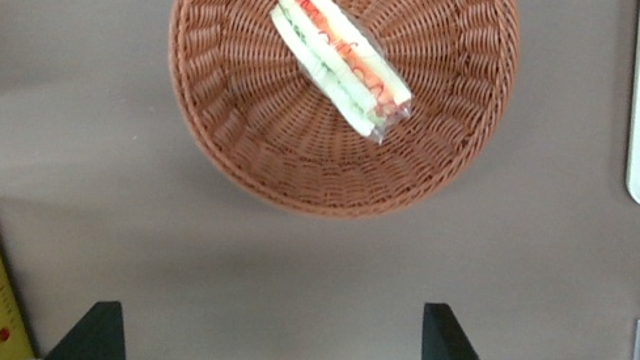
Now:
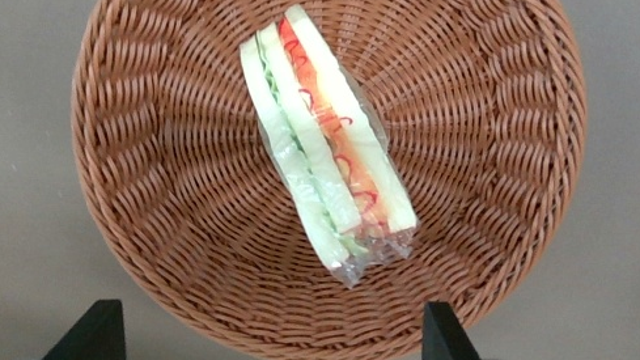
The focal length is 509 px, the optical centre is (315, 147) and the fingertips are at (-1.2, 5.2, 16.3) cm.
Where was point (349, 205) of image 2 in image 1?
[367, 95]
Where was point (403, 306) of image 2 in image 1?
[424, 162]
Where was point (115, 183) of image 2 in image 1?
[212, 127]
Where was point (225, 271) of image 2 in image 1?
[298, 170]
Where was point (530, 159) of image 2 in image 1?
[486, 38]
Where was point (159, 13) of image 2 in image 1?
[210, 5]
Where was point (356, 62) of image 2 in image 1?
[351, 2]
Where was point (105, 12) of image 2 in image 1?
[179, 15]
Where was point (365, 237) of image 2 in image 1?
[382, 112]
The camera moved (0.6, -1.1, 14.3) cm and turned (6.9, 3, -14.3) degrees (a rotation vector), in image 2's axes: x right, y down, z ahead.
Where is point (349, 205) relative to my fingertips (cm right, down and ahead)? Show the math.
In image 1: (367, 95)
Lens distortion: small
Without the rotation = (367, 95) rotated by (-6.9, -3, 14.3) degrees = (344, 167)
Parallax in y = 167 − 205 = -38 px
Pixels from centre = 167 − 147 = 20 px
Depth = (focal length × move down − pixels from centre × move ahead) / parallax = (509 × (-1.1) − 20 × 14.3) / (-38) = (-559.9 − 286) / (-38) = -845.9 / (-38) = 22.3 cm
Right of the camera = (x − centre x) × depth / focal length = (349 − 315) × 22.3 / 509 = 1.5 cm
Down from the camera = (y − centre y) × depth / focal length = (205 − 147) × 22.3 / 509 = 2.5 cm
Offset = (right, down, depth) − fingertips = (1.5, 2.5, 22.3) − (-1.2, 5.2, 16.3) = (2.7, -2.7, 6.0) cm
If I closed now, would that point be between the fingertips? no
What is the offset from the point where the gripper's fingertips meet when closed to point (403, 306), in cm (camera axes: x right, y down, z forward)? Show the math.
In image 1: (424, 162)
Lens distortion: small
Without the rotation = (424, 162) rotated by (-6.9, -3, 14.3) degrees = (383, 246)
Parallax in y = 246 − 306 = -60 px
Pixels from centre = 246 − 147 = 99 px
Depth = (focal length × move down − pixels from centre × move ahead) / parallax = (509 × (-1.1) − 99 × 14.3) / (-60) = (-559.9 − 1415.7) / (-60) = -1975.6 / (-60) = 32.9 cm
Right of the camera = (x − centre x) × depth / focal length = (403 − 315) × 32.9 / 509 = 5.7 cm
Down from the camera = (y − centre y) × depth / focal length = (306 − 147) × 32.9 / 509 = 10.3 cm
Offset = (right, down, depth) − fingertips = (5.7, 10.3, 32.9) − (-1.2, 5.2, 16.3) = (6.9, 5.1, 16.6) cm
If I closed now, would that point be between the fingertips? no
